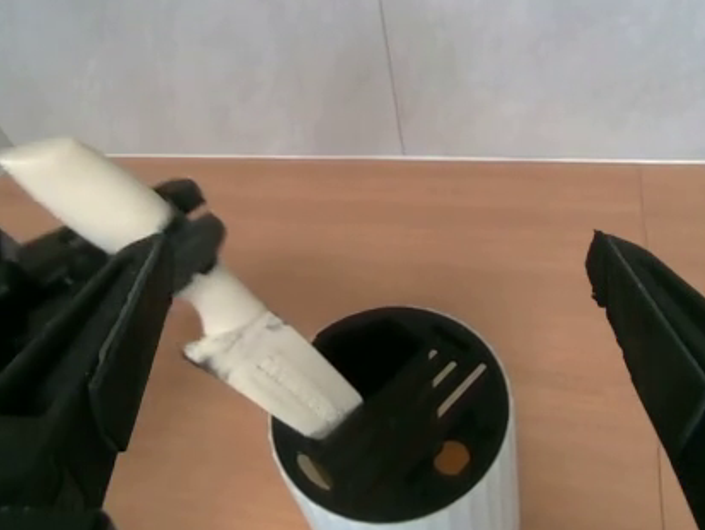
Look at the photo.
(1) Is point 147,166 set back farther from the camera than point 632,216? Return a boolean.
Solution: True
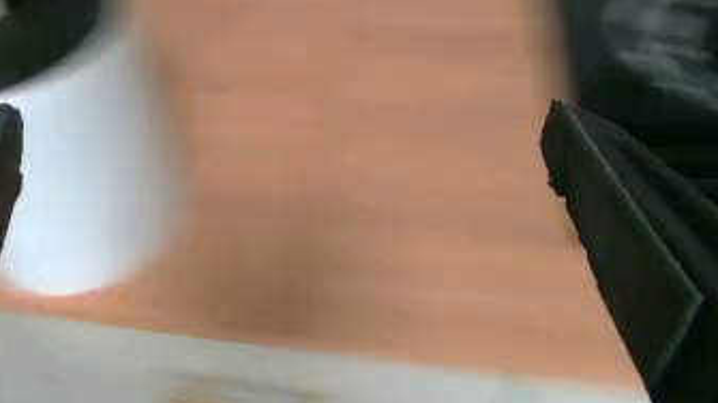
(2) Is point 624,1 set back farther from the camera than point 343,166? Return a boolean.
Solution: True
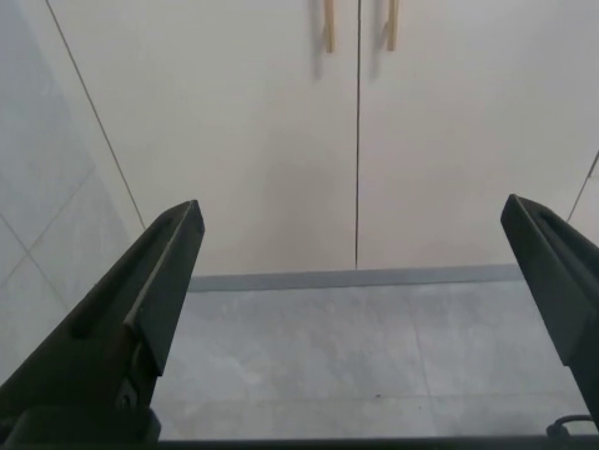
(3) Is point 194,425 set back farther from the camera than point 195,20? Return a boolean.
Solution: True
